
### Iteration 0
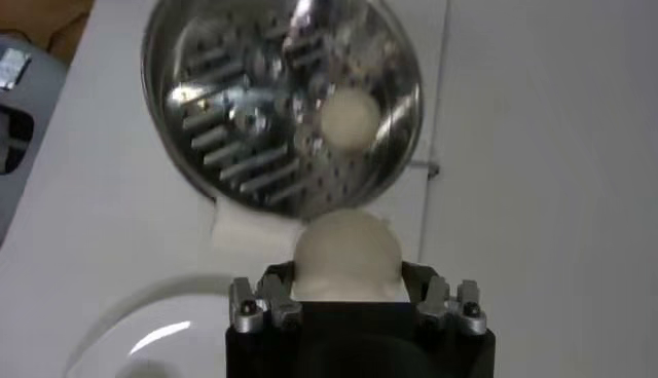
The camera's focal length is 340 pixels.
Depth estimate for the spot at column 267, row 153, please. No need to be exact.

The spot at column 267, row 153 appears at a camera distance of 16 in.

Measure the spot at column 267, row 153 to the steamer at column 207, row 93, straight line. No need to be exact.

In the real scene, the spot at column 267, row 153 and the steamer at column 207, row 93 are separated by 4 in, point to point.

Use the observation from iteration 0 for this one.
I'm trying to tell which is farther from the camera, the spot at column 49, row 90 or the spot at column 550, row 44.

Measured from the camera, the farther of the spot at column 49, row 90 and the spot at column 550, row 44 is the spot at column 49, row 90.

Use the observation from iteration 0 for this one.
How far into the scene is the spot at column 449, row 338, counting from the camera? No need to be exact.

Measured from the camera, the spot at column 449, row 338 is 6 in away.


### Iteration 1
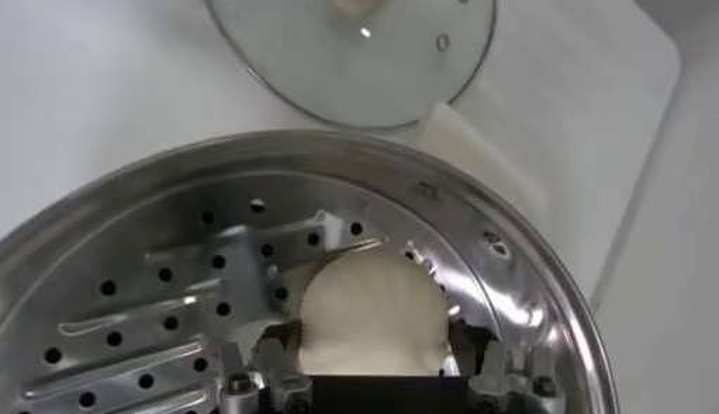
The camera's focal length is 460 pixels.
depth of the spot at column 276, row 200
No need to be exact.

In this image, the depth of the spot at column 276, row 200 is roughly 9 in.

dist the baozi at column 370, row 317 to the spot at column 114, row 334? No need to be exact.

Between the baozi at column 370, row 317 and the spot at column 114, row 334, the distance is 5 in.

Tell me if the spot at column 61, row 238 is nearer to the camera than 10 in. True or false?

True

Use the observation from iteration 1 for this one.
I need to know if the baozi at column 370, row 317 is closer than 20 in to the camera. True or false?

True


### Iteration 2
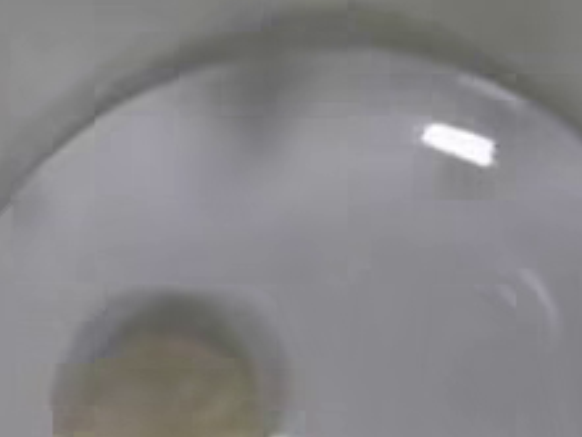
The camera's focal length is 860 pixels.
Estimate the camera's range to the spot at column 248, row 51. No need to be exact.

The spot at column 248, row 51 appears at a camera distance of 14 in.

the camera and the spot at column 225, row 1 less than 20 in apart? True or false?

True


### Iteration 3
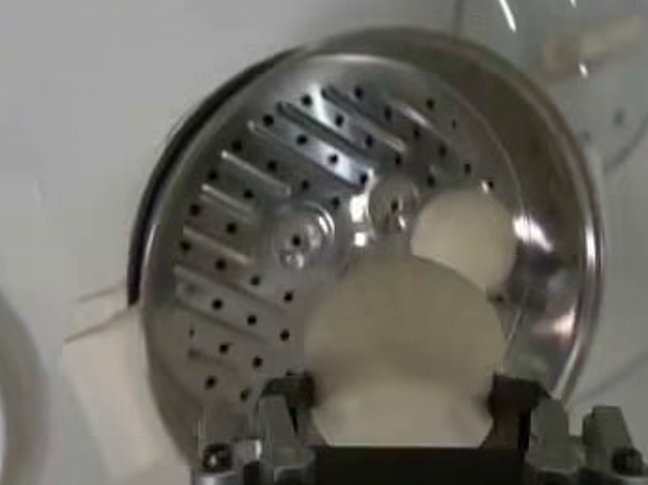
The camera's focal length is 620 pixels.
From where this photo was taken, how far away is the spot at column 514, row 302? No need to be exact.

Seen from the camera, the spot at column 514, row 302 lies at a depth of 18 in.

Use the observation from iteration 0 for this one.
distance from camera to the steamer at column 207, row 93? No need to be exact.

The z-distance from the camera to the steamer at column 207, row 93 is 15 in.

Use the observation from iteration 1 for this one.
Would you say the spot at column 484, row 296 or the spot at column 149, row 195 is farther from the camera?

Of the spot at column 484, row 296 and the spot at column 149, row 195, the camera is farther from the spot at column 484, row 296.

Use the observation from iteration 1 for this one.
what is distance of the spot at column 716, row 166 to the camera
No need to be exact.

The spot at column 716, row 166 appears at a camera distance of 18 in.

